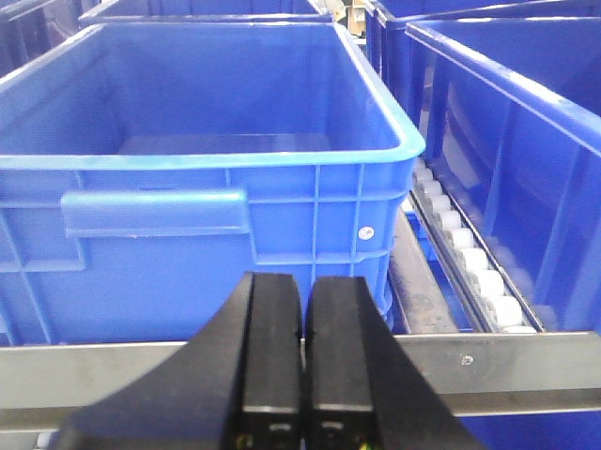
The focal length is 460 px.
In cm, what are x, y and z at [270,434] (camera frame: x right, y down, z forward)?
(-0.3, 3.8, 7.7)

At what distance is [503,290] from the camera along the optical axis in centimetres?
41.9

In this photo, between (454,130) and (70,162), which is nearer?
(70,162)

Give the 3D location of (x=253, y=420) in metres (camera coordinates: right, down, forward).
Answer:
(-0.006, 0.035, 0.076)

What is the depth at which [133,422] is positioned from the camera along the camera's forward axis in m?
0.064

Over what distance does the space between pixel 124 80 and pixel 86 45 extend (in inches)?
3.77

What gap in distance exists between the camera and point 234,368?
7.9cm

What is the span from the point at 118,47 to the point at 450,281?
1.642 ft

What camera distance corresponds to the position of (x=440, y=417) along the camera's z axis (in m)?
0.072

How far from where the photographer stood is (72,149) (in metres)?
0.504

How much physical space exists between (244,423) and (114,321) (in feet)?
0.947

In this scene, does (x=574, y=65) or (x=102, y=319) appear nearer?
(x=102, y=319)

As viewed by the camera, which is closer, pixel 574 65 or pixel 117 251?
pixel 117 251

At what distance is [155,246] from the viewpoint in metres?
0.293

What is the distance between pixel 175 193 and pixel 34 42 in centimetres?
76.4

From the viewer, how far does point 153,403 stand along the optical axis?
0.069 m

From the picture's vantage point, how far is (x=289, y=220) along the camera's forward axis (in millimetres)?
289

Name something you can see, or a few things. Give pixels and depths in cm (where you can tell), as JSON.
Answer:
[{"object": "empty blue bin", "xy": [189, 159]}, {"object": "steel shelf rail", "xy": [526, 360], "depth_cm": 35.1}]
